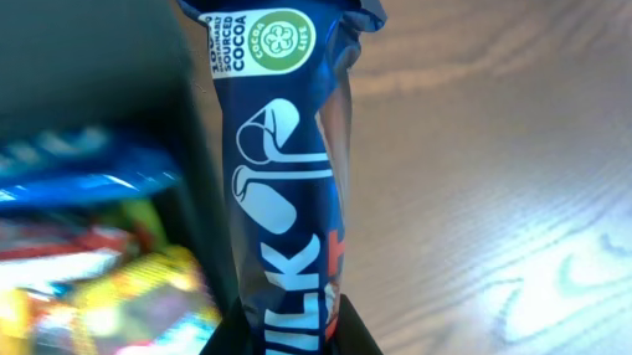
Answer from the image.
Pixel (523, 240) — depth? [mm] 363 millimeters
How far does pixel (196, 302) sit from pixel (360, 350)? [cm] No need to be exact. 12 centimeters
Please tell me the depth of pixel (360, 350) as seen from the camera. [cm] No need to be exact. 7 centimeters
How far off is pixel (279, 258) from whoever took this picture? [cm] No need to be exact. 7 centimeters
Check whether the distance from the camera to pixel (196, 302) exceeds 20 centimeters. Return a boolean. false
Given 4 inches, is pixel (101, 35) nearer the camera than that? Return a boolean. false
